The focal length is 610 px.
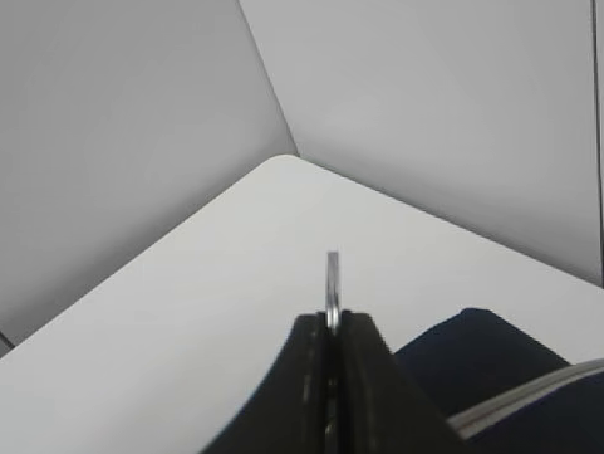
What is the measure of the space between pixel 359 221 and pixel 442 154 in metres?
0.106

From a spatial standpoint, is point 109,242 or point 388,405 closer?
point 388,405

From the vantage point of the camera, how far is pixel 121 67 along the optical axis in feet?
2.077

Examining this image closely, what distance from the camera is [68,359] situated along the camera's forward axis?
2.007 ft

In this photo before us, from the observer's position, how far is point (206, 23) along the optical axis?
0.663 meters

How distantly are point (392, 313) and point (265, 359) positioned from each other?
112 millimetres

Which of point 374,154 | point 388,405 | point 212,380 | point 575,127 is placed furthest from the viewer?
point 374,154

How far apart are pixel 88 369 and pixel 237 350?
0.507ft

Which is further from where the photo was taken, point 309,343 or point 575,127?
point 575,127

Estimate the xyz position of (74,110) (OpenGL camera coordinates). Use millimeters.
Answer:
(-223, 115, -626)

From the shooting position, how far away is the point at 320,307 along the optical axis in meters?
0.537

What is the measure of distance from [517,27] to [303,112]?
1.100 ft

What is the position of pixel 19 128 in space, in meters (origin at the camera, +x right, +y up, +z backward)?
(-0.267, 0.093, -0.605)

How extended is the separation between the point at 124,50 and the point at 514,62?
0.389 m

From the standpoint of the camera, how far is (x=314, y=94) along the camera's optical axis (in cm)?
66.2

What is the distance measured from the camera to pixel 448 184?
57.2 cm

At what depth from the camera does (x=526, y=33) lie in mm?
401

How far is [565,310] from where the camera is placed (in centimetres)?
44.1

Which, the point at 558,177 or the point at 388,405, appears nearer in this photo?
the point at 388,405

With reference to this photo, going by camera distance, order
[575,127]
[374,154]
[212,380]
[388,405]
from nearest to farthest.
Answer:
[388,405] → [575,127] → [212,380] → [374,154]

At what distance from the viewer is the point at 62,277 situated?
686mm

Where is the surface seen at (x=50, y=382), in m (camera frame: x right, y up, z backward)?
(-0.233, -0.145, -0.595)

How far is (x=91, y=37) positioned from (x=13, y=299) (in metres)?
0.283
